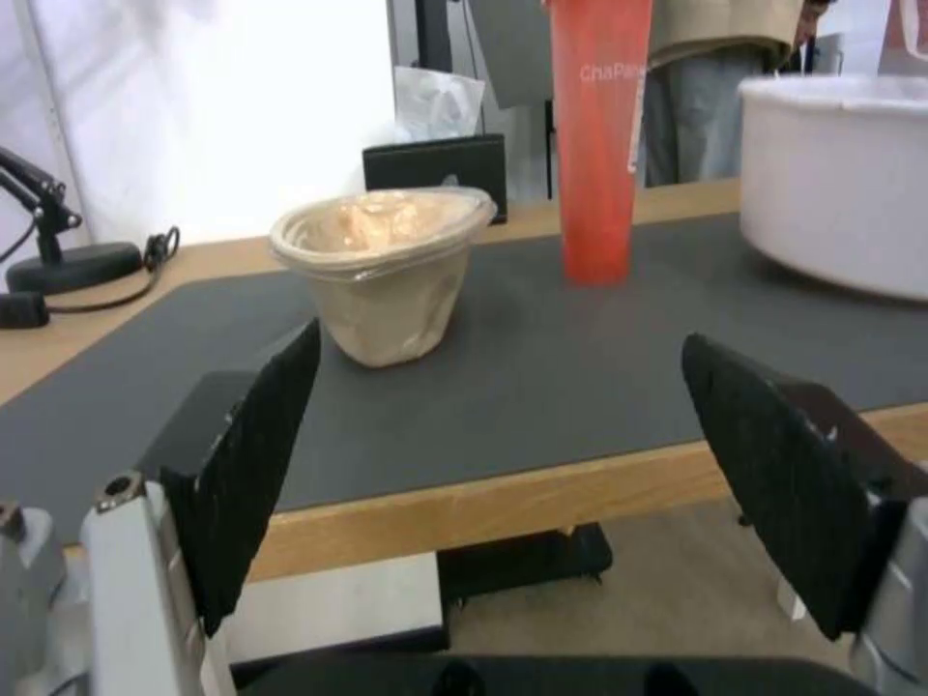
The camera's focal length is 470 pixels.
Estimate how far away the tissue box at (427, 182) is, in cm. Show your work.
Physical size ≈ 19.0 cm
Opposite edges: (366, 186), (505, 178)
Size in the image = √((505 - 366)² + (186 - 178)²) = 139 px
Distance from the camera = focal length · physical size / size in the image = 470 · 19.0 / 139 = 64.2 cm
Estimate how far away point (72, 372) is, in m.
0.347
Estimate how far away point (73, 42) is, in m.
0.699
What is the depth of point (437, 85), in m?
0.644
